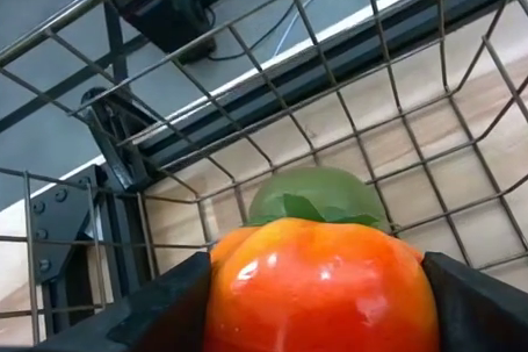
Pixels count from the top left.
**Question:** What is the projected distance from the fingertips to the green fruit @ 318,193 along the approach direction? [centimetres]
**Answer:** Approx. 6 centimetres

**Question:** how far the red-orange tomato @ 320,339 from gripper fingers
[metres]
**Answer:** Approx. 0.03 metres

